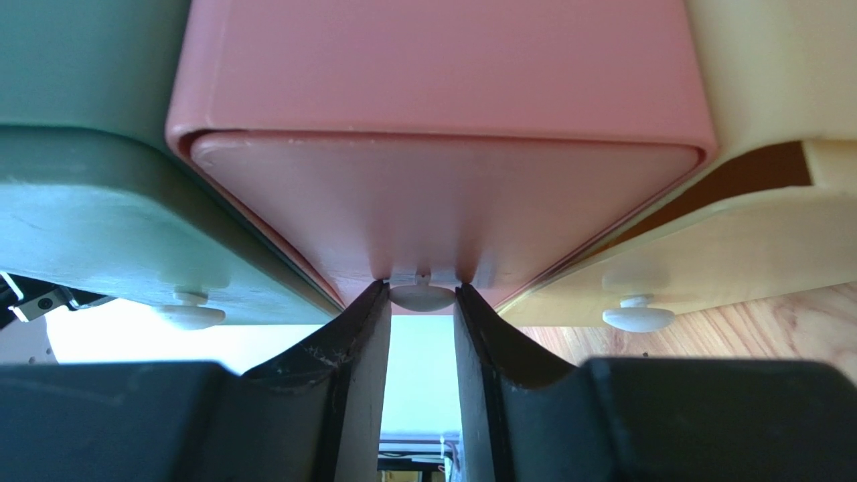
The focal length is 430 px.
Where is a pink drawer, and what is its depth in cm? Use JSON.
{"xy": [442, 136], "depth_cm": 5.8}
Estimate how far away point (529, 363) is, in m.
0.078
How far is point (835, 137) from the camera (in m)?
0.055
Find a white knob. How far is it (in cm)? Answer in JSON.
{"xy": [638, 318], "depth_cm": 14.3}
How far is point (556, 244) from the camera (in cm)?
10.0
